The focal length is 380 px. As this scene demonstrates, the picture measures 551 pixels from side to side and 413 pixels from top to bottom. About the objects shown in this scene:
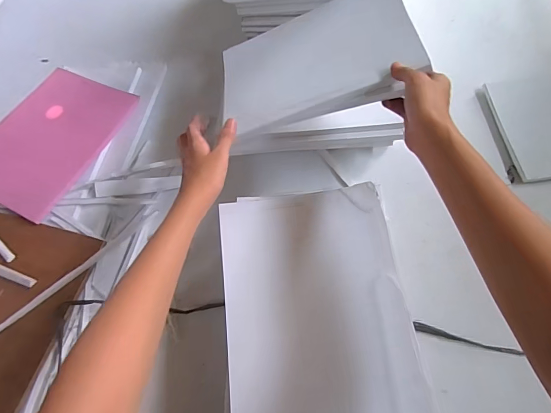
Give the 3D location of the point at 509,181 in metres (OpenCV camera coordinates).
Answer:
(0.382, -0.043, 0.594)

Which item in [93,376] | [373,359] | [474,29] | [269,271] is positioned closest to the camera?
[93,376]

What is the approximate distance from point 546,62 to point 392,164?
38.4 cm

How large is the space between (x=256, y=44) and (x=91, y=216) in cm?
38.6

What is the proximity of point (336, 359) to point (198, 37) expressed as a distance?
65.5 cm

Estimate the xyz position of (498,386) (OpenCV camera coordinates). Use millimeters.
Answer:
(274, 217, 475)

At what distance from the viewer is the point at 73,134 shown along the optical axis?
68.4 centimetres

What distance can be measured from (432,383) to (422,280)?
0.130m

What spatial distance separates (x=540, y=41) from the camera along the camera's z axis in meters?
0.686

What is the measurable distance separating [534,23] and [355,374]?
2.497 ft

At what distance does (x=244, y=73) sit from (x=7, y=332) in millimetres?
487

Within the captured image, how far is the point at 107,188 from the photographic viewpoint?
2.136 feet

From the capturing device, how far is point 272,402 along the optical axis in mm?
428

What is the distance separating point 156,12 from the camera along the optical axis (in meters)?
0.977

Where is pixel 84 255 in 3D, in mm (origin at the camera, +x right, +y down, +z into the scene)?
(-283, 69, 588)

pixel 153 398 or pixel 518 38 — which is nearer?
pixel 153 398

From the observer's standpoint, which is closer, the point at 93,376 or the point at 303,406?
the point at 93,376

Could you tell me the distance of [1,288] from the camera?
22.88 inches

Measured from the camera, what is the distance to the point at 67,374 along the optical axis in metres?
0.259

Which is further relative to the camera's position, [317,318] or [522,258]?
[317,318]

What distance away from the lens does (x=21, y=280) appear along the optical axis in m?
0.575

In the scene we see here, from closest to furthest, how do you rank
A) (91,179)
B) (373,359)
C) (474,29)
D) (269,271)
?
(373,359)
(269,271)
(91,179)
(474,29)

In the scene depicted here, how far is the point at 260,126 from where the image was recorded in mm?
467
